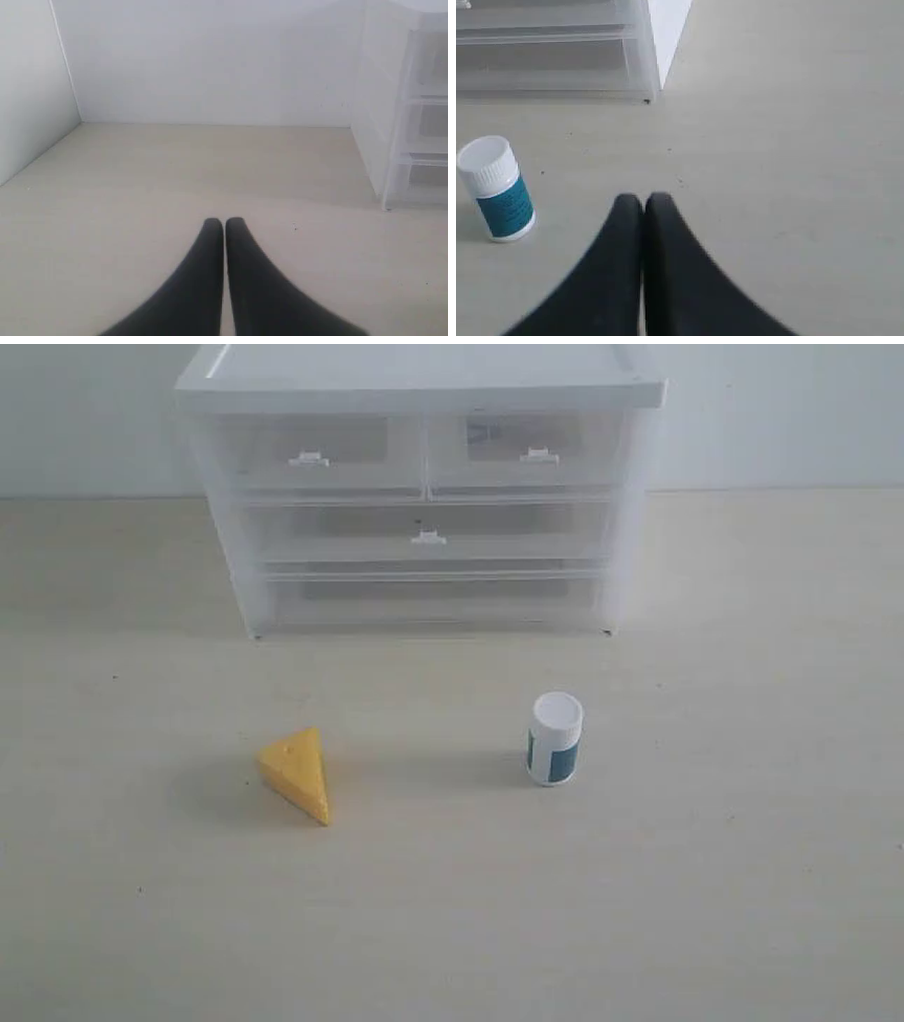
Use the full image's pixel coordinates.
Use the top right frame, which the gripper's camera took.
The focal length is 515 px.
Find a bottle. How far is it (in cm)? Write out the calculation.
Position in the image: (495, 190)
Edges: (474, 139), (522, 235)
Apparent size = √((522 − 474)² + (235 − 139)²) = 107 px
Actual size ≈ 7.7 cm
Distance from the camera = focal length × actual size ÷ apparent size = 515 × 7.7 ÷ 107 = 37.1 cm
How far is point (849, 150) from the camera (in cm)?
39.4
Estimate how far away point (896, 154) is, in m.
0.38
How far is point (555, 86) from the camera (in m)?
0.53
